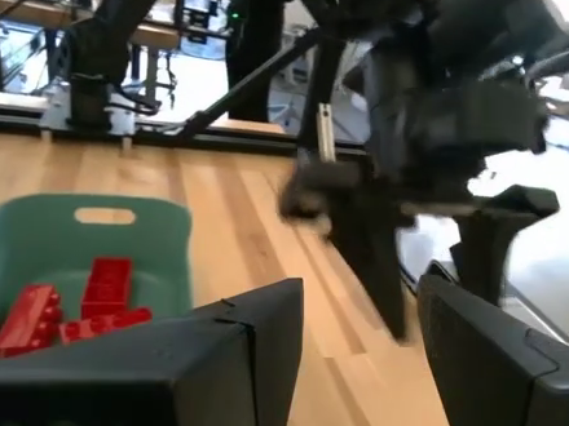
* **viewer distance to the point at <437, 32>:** 10.0 in
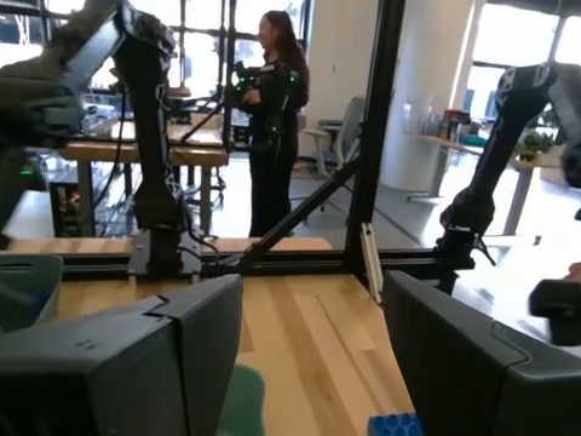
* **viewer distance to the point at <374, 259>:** 29.1 in
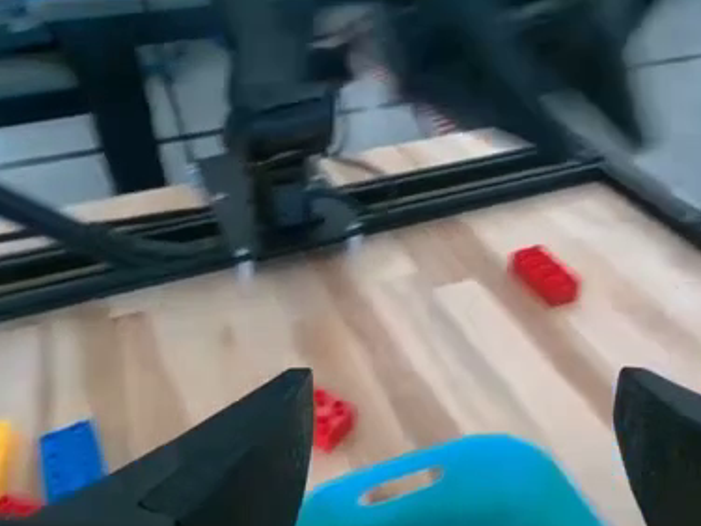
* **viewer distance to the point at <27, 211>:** 19.1 in
